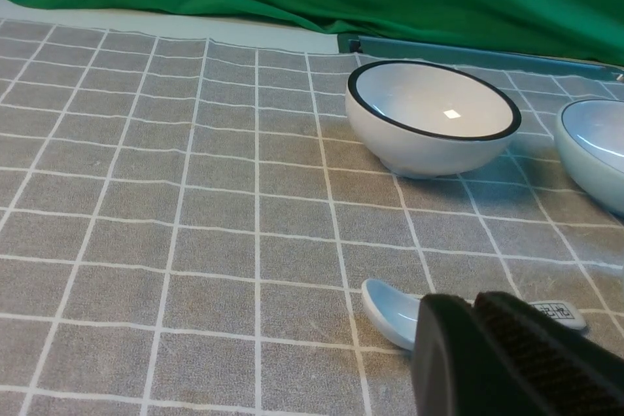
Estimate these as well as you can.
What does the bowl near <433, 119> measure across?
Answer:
107 millimetres
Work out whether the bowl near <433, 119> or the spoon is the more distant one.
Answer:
the bowl
